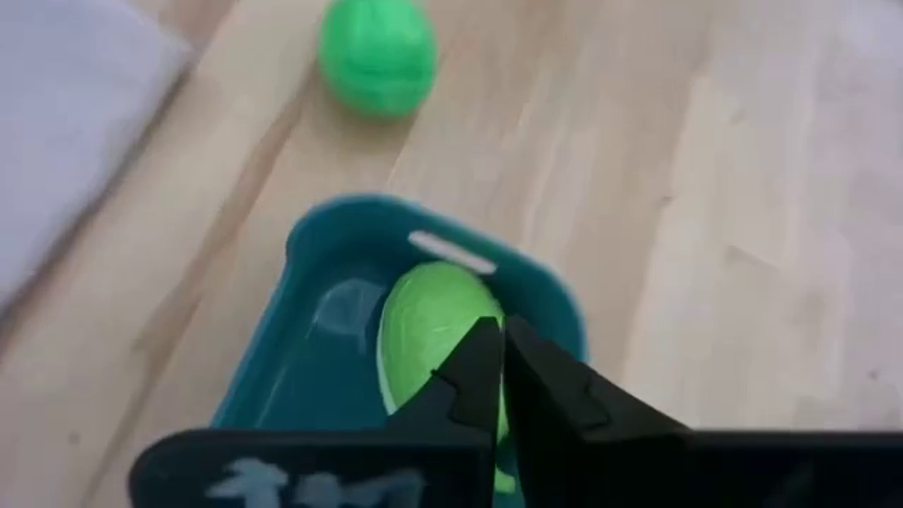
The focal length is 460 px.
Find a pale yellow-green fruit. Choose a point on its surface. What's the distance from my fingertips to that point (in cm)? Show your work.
Where the fingertips would meet: pixel (498, 334), depth ≈ 10.9 cm
Pale yellow-green fruit: pixel (426, 328), depth ≈ 15.0 cm
Ahead = object depth - fingertip depth = 15.0 - 10.9 = 4.1 cm
Right of the fingertips ≈ -1.9 cm
Down from the fingertips ≈ 0.5 cm
Total distance = √(ahead² + right² + down²) = √(4.1² + (-1.9)² + 0.5²) = 4.5 cm
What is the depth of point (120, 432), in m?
0.159
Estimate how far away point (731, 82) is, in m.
0.285
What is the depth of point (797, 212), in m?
0.278
